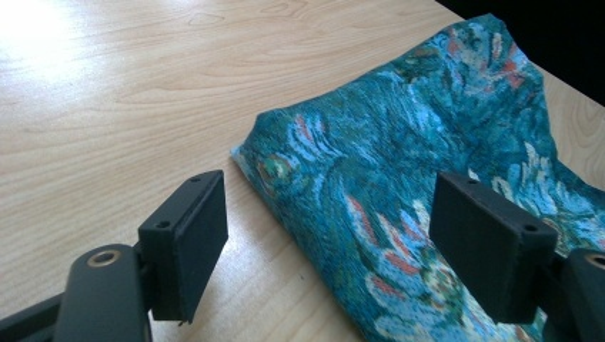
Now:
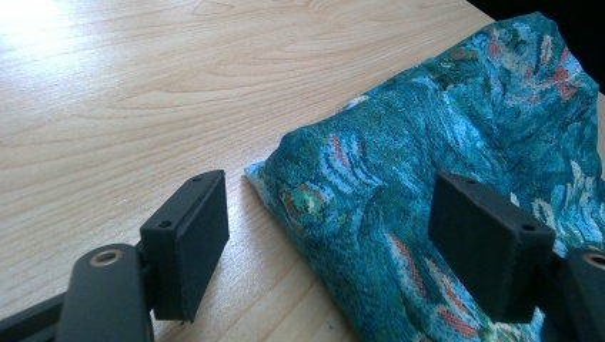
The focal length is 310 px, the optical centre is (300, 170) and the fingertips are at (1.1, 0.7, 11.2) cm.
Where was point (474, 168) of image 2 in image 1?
[432, 148]
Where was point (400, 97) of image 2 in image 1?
[363, 87]
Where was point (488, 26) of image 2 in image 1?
[448, 27]
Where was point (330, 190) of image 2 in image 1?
[296, 159]
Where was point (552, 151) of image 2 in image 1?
[507, 134]
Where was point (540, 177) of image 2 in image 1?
[497, 157]
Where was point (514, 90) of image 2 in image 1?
[472, 82]
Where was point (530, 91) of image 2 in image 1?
[485, 82]
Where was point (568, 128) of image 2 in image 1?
[520, 114]
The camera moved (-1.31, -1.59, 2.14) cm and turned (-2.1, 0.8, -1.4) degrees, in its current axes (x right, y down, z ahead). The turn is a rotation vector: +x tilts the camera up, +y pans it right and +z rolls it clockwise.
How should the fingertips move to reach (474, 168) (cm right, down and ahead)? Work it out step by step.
Match in image 1: (432, 148)
Lens distortion: small
Corrected for the turn = (432, 148) rotated by (2.1, -0.8, 1.4) degrees = (428, 140)
Shift in x = 428 - 474 = -46 px
Pixels from centre = 428 - 300 = 128 px
Depth = (focal length * move right - pixels from centre * move ahead) / shift = (310 * (-1.31) - 128 * 2.14) / (-46) = (-406.1 - 273.92) / (-46) = -680.02 / (-46) = 14.8 cm
Right of the camera = (x - centre x) * depth / focal length = (474 - 300) * 14.8 / 310 = 8.3 cm
Down from the camera = (y - centre y) * depth / focal length = (168 - 170) * 14.8 / 310 = -0.1 cm
From the fingertips = (right, down, depth) - fingertips = (8.3, -0.1, 14.8) - (1.1, 0.7, 11.2) = (7.2, -0.8, 3.6) cm
Is that point where the fingertips would close? no
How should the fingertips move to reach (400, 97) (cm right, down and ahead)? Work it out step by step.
Match in image 1: (363, 87)
Lens distortion: small
Corrected for the turn = (363, 87) rotated by (2.1, -0.8, 1.4) degrees = (361, 76)
Shift in x = 361 - 400 = -39 px
Pixels from centre = 361 - 300 = 61 px
Depth = (focal length * move right - pixels from centre * move ahead) / shift = (310 * (-1.31) - 61 * 2.14) / (-39) = (-406.1 - 130.54) / (-39) = -536.64 / (-39) = 13.8 cm
Right of the camera = (x - centre x) * depth / focal length = (400 - 300) * 13.8 / 310 = 4.5 cm
Down from the camera = (y - centre y) * depth / focal length = (97 - 170) * 13.8 / 310 = -3.2 cm
From the fingertips = (right, down, depth) - fingertips = (4.5, -3.2, 13.8) - (1.1, 0.7, 11.2) = (3.4, -3.9, 2.6) cm
Is that point where the fingertips would close? no
